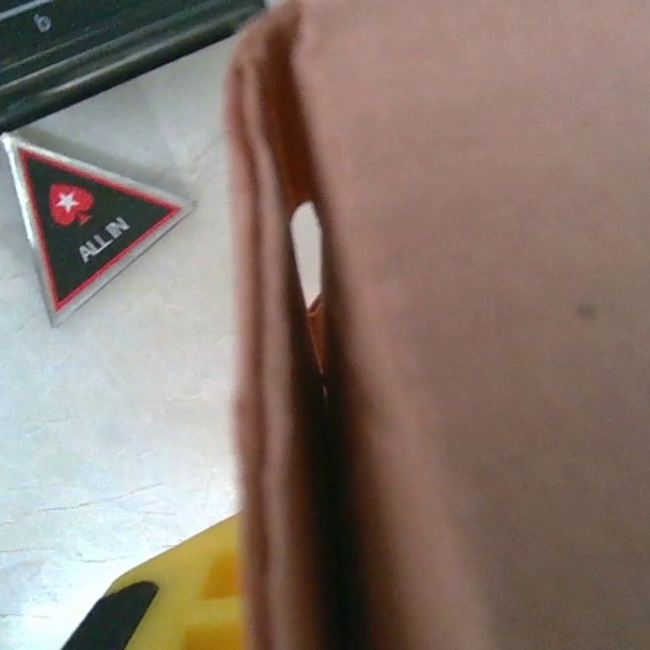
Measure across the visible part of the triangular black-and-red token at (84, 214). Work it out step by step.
Actual size ≈ 5.0 cm
Opposite edges: (26, 231), (164, 192)
Size in pixels = √((164 − 26)² + (231 − 192)²) = 143 px
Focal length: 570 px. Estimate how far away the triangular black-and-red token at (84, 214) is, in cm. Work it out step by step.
Depth = focal length × actual size / size in pixels = 570 × 5.0 / 143 = 19.9 cm
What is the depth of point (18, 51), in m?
0.168
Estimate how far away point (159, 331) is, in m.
0.224
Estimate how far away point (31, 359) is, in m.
0.211
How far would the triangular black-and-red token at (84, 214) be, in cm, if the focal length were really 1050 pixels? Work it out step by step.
Depth = focal length × actual size / size in pixels = 1050 × 5.0 / 143 = 36.7 cm
